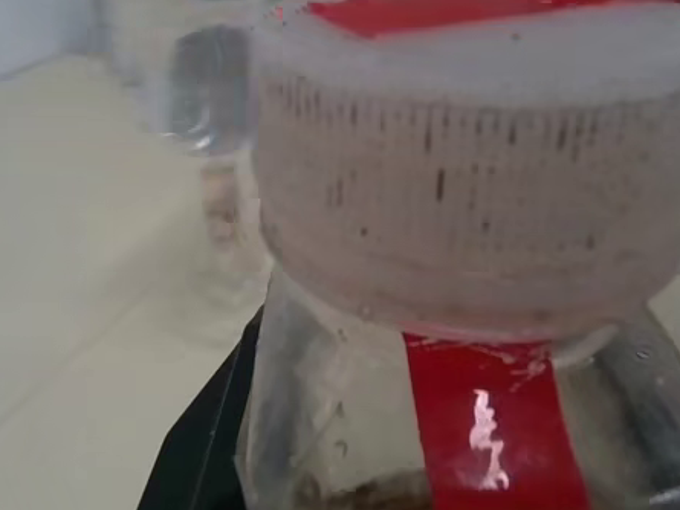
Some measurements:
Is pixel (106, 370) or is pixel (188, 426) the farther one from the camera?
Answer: Pixel (106, 370)
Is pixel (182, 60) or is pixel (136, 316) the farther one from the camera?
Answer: Pixel (136, 316)
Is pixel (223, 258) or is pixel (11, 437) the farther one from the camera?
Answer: Pixel (223, 258)
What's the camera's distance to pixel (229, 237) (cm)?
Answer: About 28.9 cm
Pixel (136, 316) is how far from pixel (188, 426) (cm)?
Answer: About 25.7 cm
